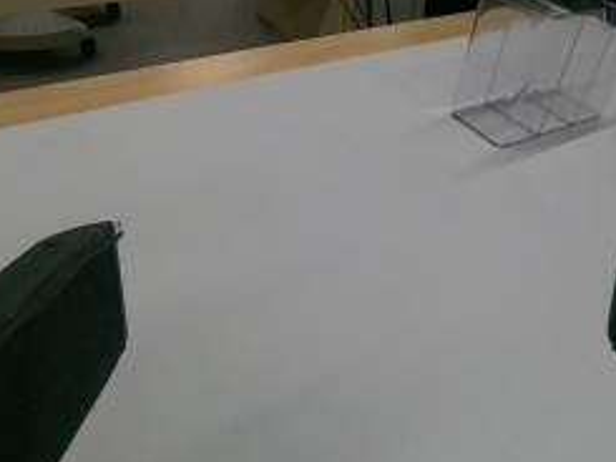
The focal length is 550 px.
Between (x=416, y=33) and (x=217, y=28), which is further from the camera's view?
(x=217, y=28)

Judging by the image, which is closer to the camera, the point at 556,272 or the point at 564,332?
the point at 564,332

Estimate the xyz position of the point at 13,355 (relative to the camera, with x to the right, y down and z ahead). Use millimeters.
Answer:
(-35, 15, 65)

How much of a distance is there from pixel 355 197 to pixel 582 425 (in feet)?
0.582

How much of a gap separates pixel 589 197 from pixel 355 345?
0.213 m

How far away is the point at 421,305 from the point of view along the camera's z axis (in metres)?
0.285

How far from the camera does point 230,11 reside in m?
2.207

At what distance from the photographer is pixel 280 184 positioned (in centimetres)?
35.4

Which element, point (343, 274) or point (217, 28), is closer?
point (343, 274)

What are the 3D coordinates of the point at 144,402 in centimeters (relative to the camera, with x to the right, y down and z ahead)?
(-6.9, 7.2, 23.1)

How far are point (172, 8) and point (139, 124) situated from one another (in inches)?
79.56

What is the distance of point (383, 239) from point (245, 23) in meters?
2.010

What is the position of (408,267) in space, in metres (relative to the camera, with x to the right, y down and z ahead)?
(0.056, 0.020, 0.305)

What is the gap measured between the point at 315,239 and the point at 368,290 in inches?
1.82

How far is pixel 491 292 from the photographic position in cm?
29.4

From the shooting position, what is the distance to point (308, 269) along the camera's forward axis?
29.7 cm

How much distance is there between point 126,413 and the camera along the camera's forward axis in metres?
0.227

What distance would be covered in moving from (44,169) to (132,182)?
5.9 centimetres

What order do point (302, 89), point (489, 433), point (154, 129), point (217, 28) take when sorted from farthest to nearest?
point (217, 28) → point (302, 89) → point (154, 129) → point (489, 433)

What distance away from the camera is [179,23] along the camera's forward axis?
6.805 ft

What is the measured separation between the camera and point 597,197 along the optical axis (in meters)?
0.368

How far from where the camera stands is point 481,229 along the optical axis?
13.13 inches

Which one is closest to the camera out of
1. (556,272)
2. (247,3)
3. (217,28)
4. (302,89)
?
(556,272)
